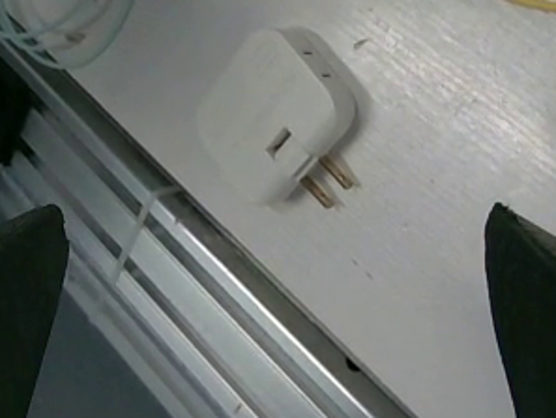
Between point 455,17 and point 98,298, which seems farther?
point 98,298

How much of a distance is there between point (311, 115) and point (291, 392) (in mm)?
126

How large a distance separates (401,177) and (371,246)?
3.2 cm

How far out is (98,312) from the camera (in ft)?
1.337

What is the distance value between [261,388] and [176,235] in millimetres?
83

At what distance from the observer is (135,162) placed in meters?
0.377

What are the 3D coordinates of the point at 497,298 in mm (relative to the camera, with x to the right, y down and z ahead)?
(41, 17, 140)

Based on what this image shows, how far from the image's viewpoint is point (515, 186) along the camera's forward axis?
10.14 inches

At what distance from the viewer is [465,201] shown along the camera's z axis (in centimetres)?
27.0

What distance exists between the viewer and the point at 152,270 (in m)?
0.379

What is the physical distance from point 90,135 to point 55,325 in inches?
4.53

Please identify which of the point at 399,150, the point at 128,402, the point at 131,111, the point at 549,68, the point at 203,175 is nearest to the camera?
the point at 549,68

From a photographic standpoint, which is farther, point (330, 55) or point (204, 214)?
point (204, 214)

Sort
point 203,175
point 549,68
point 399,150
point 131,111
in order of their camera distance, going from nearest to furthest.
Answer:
1. point 549,68
2. point 399,150
3. point 203,175
4. point 131,111

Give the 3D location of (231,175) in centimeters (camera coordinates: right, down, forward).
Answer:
(-2.0, -1.5, 31.8)

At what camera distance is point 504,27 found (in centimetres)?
25.0

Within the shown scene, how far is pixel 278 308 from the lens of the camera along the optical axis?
0.334m

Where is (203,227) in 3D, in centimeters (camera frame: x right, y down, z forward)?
(-3.5, 0.8, 35.5)

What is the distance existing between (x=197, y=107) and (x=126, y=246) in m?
0.090

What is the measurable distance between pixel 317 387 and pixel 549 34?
17.5cm

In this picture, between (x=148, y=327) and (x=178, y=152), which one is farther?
(x=148, y=327)

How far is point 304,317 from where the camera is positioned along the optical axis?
327 mm

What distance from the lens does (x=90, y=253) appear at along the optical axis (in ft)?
1.338
